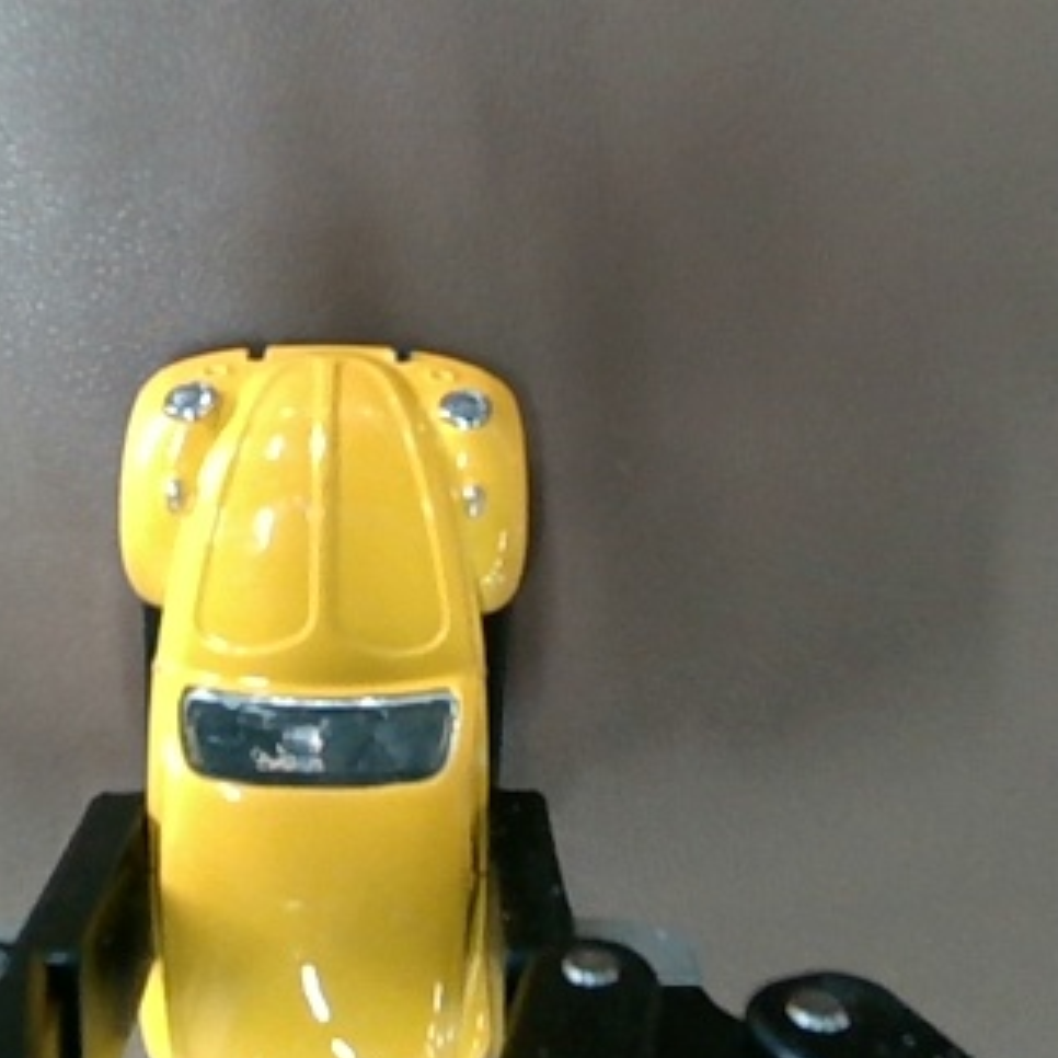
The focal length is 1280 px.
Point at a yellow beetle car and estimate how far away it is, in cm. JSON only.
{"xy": [323, 497], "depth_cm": 13.8}
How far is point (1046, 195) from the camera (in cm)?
15.0
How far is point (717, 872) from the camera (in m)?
0.167
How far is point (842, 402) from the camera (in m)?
0.154
